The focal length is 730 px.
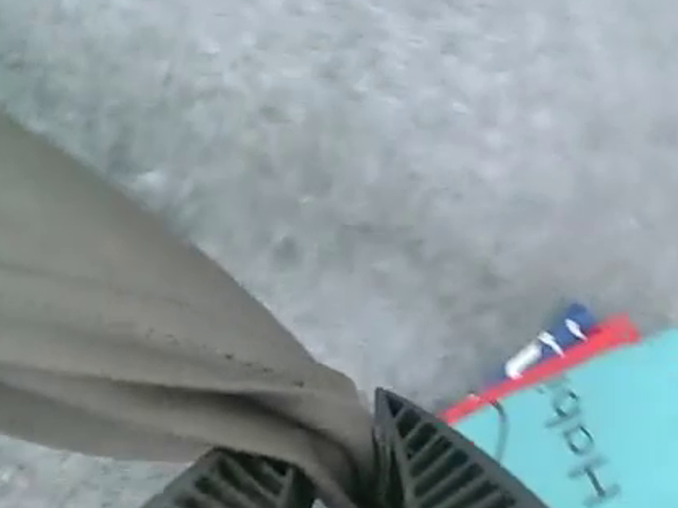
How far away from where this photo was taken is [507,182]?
35.0 centimetres

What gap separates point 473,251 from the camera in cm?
34.2

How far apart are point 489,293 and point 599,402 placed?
0.071 metres

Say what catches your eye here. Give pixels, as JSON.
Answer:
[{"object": "olive shirt", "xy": [59, 317]}]

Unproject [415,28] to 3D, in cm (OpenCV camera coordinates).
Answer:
(3.6, -10.5, 34.5)

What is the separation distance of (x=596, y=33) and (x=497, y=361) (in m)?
0.174

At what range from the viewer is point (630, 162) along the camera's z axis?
14.43 inches

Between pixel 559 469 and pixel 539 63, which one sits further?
pixel 539 63

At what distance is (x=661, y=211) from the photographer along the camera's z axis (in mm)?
368

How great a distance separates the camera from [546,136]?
35.6cm

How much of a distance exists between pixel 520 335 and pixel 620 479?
8.0 centimetres

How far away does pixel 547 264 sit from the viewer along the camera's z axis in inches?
13.79

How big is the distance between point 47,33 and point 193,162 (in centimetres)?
7.5

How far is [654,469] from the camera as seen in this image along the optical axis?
295 mm

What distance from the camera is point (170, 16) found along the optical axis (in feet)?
1.050

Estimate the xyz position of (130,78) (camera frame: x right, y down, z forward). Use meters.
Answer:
(-0.086, -0.072, 0.314)
